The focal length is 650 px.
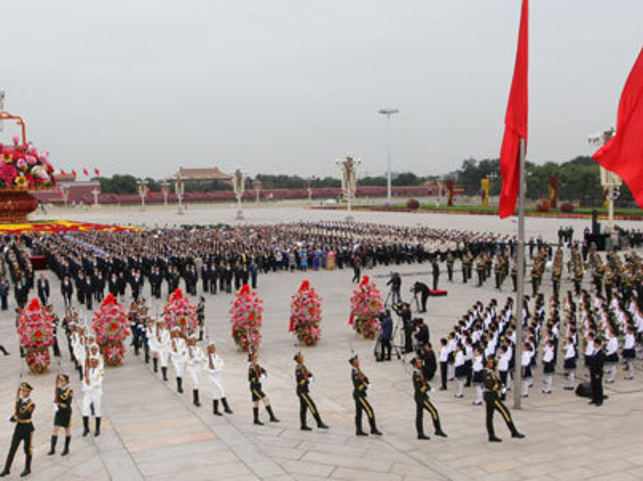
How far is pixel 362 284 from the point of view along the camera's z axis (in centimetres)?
1647

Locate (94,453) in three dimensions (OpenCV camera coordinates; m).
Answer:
(-3.09, 2.92, 8.46)

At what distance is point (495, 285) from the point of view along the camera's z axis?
27.0 m

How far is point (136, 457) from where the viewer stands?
27.0 feet

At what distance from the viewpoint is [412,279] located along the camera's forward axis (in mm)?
28365

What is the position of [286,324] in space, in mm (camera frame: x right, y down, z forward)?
(-1088, 2375, 18544)

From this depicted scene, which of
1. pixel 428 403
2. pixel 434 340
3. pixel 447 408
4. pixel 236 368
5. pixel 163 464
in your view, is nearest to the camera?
pixel 163 464

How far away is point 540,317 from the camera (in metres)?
16.9

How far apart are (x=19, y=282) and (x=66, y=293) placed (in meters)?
4.52

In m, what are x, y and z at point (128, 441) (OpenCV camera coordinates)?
(-2.73, 2.86, 8.85)

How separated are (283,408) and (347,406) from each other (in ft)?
3.54

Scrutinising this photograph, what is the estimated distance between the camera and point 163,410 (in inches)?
410

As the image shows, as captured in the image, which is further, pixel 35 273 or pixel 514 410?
pixel 35 273

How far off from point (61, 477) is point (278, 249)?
83.3ft

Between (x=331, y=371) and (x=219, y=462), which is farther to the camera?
(x=331, y=371)

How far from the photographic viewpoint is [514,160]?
1155 cm

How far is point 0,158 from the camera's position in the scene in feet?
121

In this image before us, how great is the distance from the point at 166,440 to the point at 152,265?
56.0 ft

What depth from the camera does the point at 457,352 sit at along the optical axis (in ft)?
42.1

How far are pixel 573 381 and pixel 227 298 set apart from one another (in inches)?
513

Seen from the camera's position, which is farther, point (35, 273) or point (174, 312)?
point (35, 273)

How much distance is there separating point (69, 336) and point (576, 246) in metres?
28.8

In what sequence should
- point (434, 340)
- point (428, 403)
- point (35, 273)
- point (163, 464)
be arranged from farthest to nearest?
1. point (35, 273)
2. point (434, 340)
3. point (428, 403)
4. point (163, 464)
